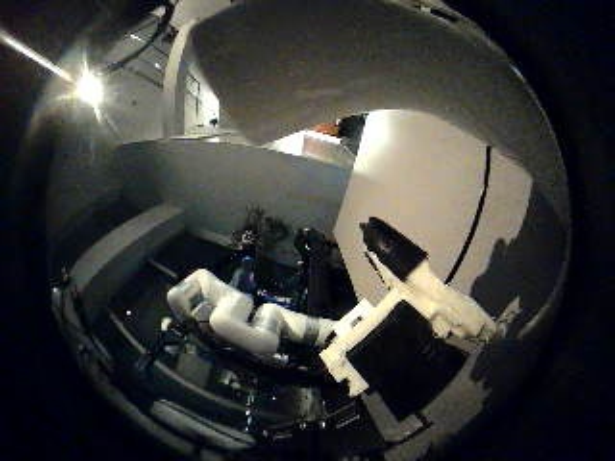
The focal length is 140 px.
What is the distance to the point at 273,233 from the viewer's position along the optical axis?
2544 mm

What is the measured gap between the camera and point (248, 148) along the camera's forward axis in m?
1.807

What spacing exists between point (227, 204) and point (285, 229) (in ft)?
3.711

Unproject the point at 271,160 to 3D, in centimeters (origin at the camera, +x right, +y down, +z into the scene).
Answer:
(-48.3, -94.6, 188.6)

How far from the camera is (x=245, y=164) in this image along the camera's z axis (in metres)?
1.938

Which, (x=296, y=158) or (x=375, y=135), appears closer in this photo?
(x=375, y=135)

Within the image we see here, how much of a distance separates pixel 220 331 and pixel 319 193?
2.011 m

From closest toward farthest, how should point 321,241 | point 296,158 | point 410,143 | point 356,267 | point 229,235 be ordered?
point 410,143 → point 356,267 → point 321,241 → point 296,158 → point 229,235

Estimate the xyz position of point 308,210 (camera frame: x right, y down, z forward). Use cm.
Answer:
(3.1, -27.6, 226.7)

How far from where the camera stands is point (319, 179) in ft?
6.516

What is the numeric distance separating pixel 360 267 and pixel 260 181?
201.9 cm

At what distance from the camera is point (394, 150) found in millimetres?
415

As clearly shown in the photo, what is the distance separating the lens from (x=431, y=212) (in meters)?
0.218

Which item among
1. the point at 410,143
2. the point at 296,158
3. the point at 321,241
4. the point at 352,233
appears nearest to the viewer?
the point at 410,143

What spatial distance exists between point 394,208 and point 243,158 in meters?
2.156

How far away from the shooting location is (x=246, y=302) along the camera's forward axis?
0.404 meters

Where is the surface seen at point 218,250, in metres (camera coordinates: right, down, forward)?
(-1.795, 0.465, 2.645)

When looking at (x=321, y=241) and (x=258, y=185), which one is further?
(x=258, y=185)

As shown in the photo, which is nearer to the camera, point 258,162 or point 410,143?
point 410,143

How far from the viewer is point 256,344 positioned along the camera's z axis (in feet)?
0.982

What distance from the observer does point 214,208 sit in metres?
2.440

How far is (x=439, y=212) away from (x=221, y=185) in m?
2.655

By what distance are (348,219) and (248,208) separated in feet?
6.631
